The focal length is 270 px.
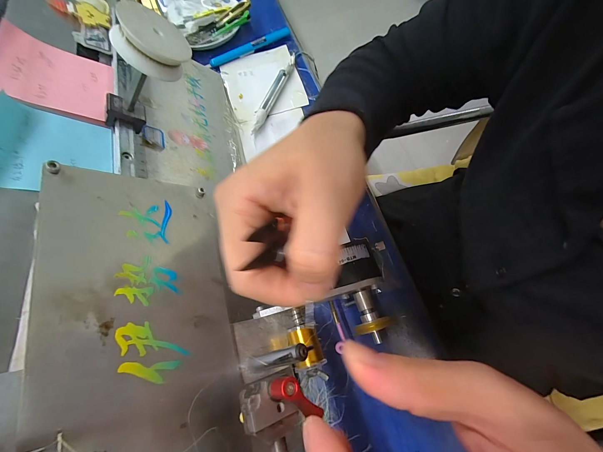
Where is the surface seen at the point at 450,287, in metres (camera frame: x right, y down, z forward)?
(0.209, 0.087, 0.372)

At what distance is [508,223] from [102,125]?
368 mm

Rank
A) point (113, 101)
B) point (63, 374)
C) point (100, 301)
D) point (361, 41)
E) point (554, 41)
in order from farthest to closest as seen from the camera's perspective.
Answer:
point (361, 41) → point (113, 101) → point (554, 41) → point (100, 301) → point (63, 374)

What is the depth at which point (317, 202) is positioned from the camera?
109 mm

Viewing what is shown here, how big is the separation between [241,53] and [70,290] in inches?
16.63

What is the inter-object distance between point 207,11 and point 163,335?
531 mm

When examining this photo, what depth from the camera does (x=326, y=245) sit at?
10.5 centimetres

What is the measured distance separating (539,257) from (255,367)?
0.775 ft

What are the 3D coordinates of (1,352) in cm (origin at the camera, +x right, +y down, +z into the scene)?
(-15.8, 6.7, 14.0)

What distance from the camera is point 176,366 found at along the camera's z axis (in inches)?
6.09

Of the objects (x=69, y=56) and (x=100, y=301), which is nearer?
(x=100, y=301)

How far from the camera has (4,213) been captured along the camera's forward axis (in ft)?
0.551

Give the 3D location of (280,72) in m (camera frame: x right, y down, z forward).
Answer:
(-0.031, -0.224, 0.387)

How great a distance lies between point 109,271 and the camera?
0.154 m

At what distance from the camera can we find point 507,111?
0.720ft

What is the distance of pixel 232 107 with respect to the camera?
0.376 metres

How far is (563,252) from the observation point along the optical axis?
19.9 cm

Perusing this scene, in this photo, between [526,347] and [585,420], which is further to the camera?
[585,420]

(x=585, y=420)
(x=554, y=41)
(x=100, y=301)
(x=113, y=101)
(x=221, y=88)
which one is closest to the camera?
(x=100, y=301)

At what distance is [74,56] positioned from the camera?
248 mm

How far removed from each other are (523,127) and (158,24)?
0.949 feet

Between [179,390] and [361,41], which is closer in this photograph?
[179,390]

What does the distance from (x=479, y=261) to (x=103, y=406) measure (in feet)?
1.017
